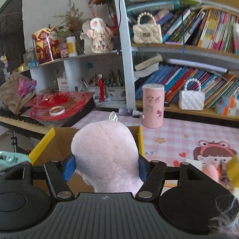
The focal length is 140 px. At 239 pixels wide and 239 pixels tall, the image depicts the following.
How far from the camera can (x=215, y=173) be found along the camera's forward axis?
24.3 centimetres

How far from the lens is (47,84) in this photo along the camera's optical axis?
1.049 m

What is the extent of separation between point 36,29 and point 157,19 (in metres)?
1.142

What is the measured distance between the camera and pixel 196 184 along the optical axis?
60 mm

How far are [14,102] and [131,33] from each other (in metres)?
0.873

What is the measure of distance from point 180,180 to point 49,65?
4.132 feet

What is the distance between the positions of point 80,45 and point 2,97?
759 millimetres

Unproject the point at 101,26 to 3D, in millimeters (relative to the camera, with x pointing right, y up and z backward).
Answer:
(-70, 431, -528)

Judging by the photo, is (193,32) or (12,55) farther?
(12,55)

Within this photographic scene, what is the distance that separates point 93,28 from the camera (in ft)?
1.629

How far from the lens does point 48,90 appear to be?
39.32 inches

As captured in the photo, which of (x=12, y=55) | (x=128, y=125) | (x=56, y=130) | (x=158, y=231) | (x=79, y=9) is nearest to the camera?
(x=158, y=231)

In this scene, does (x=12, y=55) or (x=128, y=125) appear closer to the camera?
(x=128, y=125)

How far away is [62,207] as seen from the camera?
0.145 feet

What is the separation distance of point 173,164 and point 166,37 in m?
0.507

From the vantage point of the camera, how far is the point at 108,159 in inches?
4.34

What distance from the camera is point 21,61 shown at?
1183 millimetres

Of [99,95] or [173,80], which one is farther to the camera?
[99,95]

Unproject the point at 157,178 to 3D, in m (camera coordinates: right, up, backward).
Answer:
(0.023, -0.034, -0.073)

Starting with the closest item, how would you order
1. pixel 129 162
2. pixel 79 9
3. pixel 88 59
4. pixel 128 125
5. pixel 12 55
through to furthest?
pixel 129 162
pixel 128 125
pixel 79 9
pixel 88 59
pixel 12 55

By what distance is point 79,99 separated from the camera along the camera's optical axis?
0.695 m

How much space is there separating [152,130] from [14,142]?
1250 mm

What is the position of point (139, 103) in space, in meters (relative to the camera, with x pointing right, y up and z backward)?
(0.102, 0.081, -0.676)
